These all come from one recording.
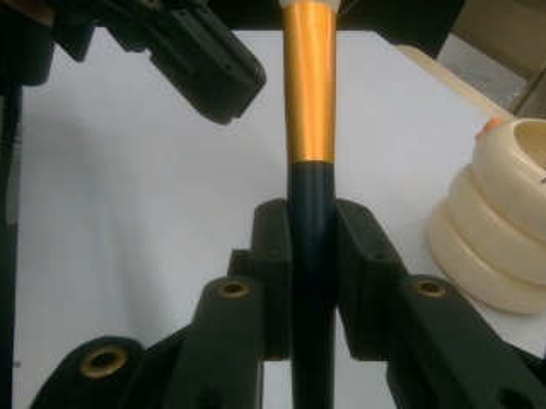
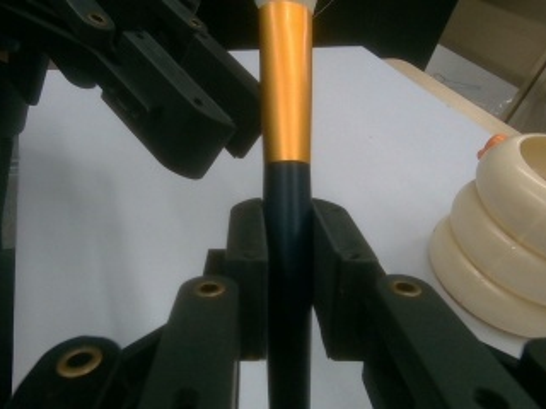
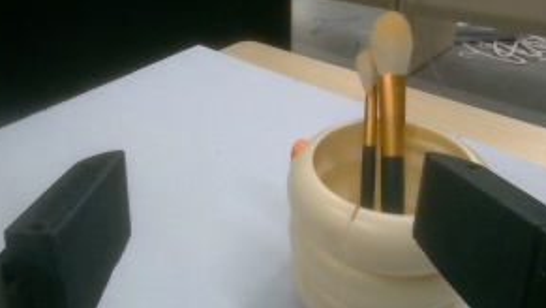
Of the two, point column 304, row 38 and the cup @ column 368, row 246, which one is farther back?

point column 304, row 38

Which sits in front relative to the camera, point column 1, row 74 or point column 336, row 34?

point column 1, row 74

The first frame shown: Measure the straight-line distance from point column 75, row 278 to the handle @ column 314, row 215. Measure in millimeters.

182 millimeters

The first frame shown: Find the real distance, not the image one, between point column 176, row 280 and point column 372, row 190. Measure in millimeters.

182 millimeters

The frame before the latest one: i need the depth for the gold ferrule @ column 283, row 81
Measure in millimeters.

88 millimeters

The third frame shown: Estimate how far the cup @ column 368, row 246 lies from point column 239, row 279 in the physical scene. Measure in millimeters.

121 millimeters

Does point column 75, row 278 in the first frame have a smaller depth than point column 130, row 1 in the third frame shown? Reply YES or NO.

YES

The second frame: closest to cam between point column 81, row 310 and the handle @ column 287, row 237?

the handle @ column 287, row 237

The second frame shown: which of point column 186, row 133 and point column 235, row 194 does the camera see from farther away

point column 235, row 194

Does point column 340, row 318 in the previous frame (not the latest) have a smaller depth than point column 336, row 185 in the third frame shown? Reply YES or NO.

YES

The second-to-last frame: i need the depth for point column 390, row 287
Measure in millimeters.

69 millimeters

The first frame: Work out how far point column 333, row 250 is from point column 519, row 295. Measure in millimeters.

201 millimeters

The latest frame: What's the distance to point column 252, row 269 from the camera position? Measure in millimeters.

281 millimeters

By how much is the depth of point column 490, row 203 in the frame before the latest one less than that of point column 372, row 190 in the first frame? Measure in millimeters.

98 millimeters

